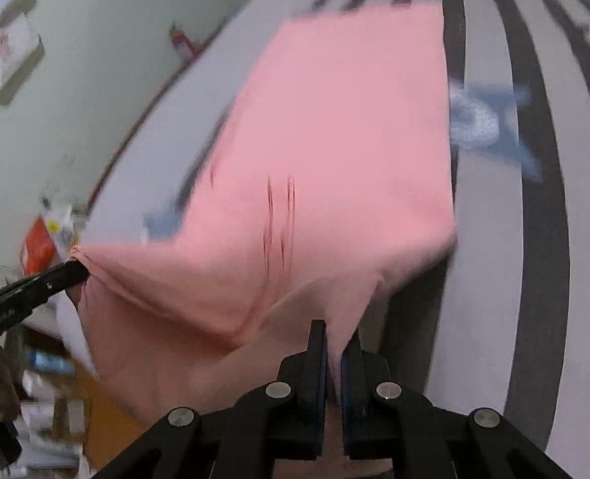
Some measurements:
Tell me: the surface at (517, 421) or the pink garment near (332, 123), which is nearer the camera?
The surface at (517, 421).
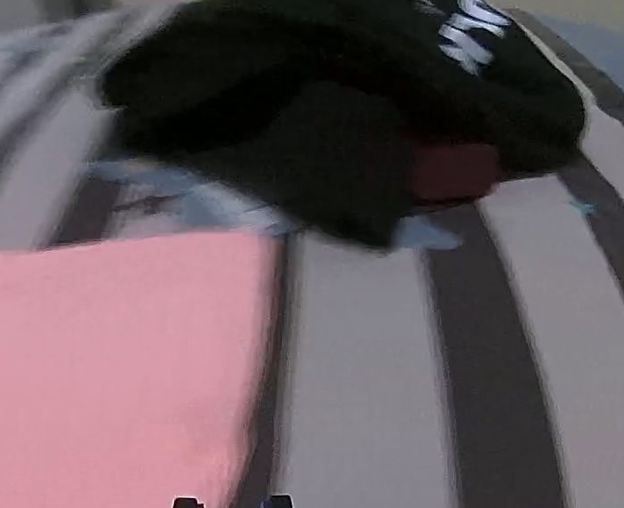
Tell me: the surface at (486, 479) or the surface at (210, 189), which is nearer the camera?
The surface at (486, 479).
